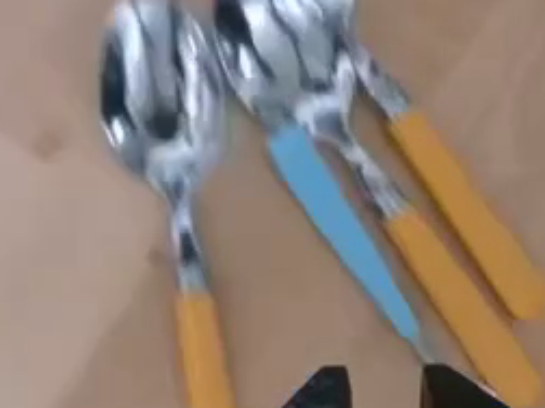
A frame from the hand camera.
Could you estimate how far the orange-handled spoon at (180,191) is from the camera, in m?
Its depth is about 0.25 m.
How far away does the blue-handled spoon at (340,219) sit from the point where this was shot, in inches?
The blue-handled spoon at (340,219) sits about 10 in away.
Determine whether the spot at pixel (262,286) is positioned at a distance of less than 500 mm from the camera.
Yes.
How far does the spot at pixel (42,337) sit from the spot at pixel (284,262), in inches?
roughly 3 in
